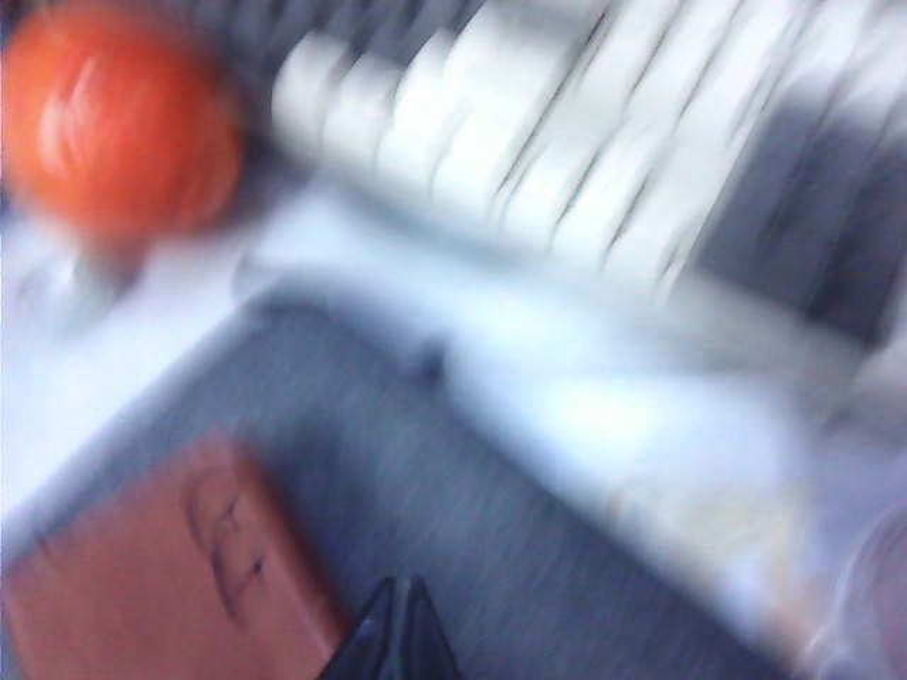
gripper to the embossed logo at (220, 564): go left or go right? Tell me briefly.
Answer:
Hmm, left.
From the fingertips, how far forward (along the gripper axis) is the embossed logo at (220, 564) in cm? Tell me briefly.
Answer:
Looks like 3.6 centimetres.
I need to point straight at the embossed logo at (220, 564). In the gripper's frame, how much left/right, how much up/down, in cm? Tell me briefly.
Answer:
Go 4.7 centimetres left and 4.1 centimetres down.
